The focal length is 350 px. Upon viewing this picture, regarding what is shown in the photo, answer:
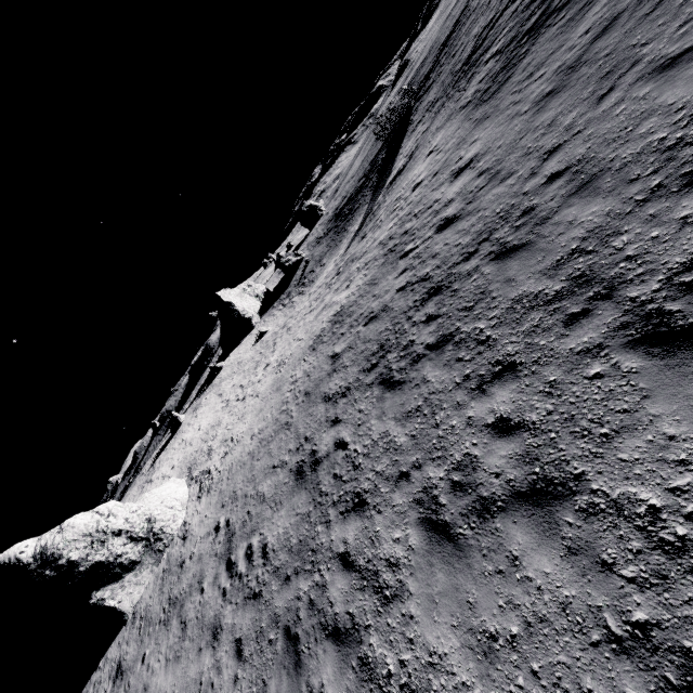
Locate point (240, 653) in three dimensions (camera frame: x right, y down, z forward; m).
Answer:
(-2.45, 7.12, 8.03)

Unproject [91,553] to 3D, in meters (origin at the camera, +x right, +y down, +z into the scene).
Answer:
(-11.11, 9.03, 15.09)

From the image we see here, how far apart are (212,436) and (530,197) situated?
79.8 feet

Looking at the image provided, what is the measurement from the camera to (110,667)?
43.8ft

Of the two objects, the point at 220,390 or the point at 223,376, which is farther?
the point at 223,376

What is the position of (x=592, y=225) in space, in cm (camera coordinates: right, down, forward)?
(427, -209, 600)

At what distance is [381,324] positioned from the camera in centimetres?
1163

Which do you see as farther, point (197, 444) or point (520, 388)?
point (197, 444)

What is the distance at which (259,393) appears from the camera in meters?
22.4

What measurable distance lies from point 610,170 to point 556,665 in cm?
748

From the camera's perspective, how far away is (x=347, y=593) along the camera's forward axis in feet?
20.8

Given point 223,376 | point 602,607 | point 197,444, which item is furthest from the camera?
point 223,376

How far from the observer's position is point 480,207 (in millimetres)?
9977

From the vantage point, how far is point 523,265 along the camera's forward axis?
700 centimetres

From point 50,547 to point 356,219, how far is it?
3716 centimetres

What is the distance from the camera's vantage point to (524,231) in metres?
7.55

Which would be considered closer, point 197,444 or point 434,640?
point 434,640

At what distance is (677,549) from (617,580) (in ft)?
2.04

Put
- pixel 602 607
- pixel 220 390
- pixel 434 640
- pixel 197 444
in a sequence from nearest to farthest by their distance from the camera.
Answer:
pixel 602 607 < pixel 434 640 < pixel 197 444 < pixel 220 390

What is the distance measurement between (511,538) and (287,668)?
210 inches

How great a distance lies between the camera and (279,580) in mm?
8383

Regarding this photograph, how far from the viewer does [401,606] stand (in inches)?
208

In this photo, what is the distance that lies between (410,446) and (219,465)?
49.6 feet
